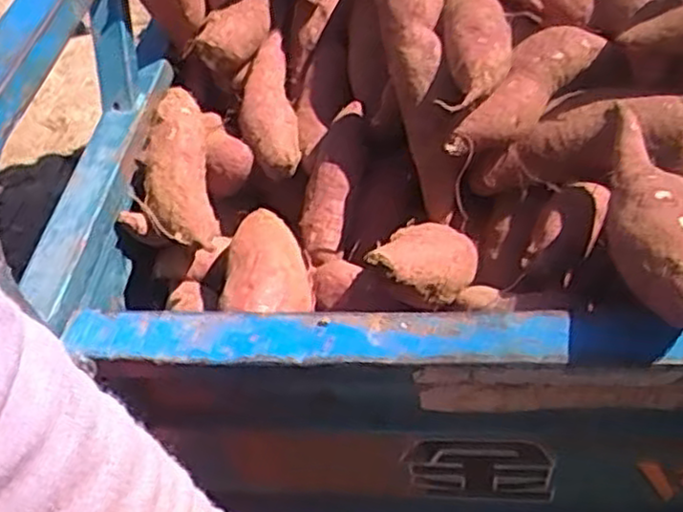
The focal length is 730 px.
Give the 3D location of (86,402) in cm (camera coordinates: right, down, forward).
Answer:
(-9.5, 5.5, 27.2)

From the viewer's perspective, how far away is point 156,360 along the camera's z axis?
0.453 metres

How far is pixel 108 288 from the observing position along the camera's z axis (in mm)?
592

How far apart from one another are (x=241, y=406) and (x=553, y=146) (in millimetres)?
309

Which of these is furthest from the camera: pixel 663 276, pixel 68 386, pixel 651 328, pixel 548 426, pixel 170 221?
pixel 170 221

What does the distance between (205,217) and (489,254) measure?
0.237 m

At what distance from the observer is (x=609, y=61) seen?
1.848 ft

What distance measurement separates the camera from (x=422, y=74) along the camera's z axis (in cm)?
55.2

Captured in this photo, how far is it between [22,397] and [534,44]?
1.474ft

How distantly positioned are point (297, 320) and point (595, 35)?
0.318 m

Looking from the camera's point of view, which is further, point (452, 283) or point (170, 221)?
point (170, 221)

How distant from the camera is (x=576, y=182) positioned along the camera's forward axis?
57.2 centimetres

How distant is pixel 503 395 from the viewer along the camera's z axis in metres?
0.473

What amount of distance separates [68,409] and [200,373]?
19.2 centimetres

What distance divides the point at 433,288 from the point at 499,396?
0.088 meters

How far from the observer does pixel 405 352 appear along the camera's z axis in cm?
42.9

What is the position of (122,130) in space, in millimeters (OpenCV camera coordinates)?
(-184, -106, 615)

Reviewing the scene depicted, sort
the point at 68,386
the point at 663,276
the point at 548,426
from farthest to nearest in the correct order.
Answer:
the point at 548,426 → the point at 663,276 → the point at 68,386

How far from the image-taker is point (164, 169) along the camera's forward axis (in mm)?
611

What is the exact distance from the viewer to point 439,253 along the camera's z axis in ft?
1.699

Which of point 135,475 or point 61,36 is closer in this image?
point 135,475

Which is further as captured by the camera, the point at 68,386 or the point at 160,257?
the point at 160,257

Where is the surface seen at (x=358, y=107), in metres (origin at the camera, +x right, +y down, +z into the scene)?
(0.015, -0.127, 0.627)
